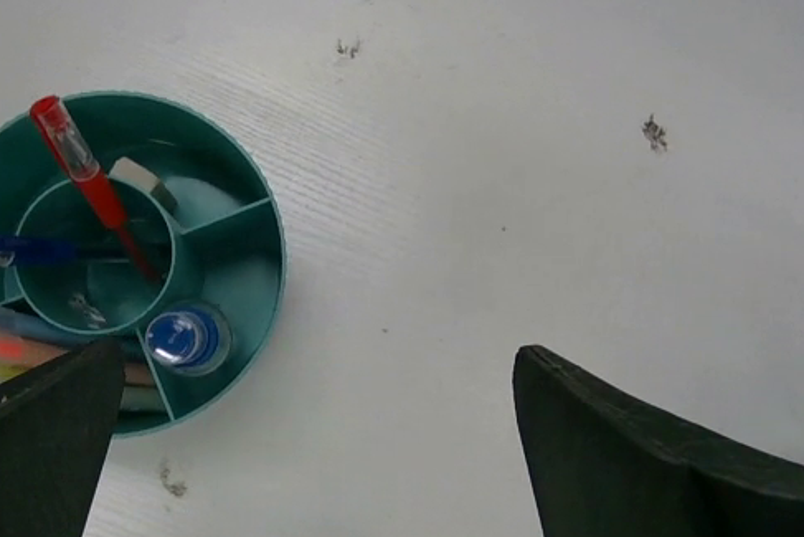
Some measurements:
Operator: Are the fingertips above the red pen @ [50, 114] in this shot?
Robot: No.
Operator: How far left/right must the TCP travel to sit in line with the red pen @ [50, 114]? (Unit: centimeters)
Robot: 9.0 cm left.
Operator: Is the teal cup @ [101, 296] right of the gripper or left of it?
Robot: Left.
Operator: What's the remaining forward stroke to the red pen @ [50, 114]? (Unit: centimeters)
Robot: 9.4 cm.
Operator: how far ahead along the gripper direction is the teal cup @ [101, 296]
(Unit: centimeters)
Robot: 11.4 cm.
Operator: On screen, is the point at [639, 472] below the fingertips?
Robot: Yes.
